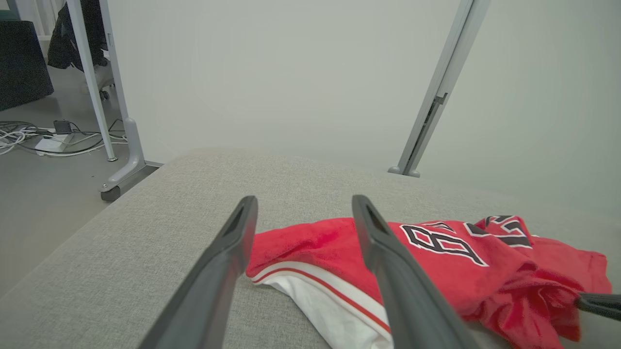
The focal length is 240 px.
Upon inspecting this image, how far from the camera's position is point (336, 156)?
83.1 centimetres

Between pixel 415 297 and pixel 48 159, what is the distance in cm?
156.2

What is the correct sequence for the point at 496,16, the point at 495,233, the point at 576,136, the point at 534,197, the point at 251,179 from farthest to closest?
the point at 534,197 > the point at 576,136 > the point at 496,16 > the point at 251,179 > the point at 495,233

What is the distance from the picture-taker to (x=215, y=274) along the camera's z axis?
67 millimetres

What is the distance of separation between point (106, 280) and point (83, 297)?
0.020 m

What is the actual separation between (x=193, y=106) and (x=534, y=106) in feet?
3.480

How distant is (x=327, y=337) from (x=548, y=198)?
3.485 feet

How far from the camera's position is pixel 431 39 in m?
0.635

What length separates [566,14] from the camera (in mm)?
568

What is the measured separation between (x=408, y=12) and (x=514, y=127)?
1.586 ft

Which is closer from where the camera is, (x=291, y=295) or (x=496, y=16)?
(x=291, y=295)

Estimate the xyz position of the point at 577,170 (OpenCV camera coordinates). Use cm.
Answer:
(90.7, -0.4, 76.3)

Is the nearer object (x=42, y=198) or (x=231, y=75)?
(x=231, y=75)

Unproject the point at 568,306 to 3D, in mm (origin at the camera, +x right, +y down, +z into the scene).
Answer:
(217, 113, 186)

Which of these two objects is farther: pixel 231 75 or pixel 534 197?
pixel 534 197

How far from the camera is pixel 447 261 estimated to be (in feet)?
0.636

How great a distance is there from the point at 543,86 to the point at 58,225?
61.90 inches

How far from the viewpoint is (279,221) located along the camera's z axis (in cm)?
30.6

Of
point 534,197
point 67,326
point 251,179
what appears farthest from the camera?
point 534,197

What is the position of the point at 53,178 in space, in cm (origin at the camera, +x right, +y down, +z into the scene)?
(-106.7, 2.9, 94.7)

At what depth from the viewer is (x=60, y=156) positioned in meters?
1.070

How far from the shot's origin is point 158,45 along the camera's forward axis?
691 mm

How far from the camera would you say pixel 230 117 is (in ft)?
2.613
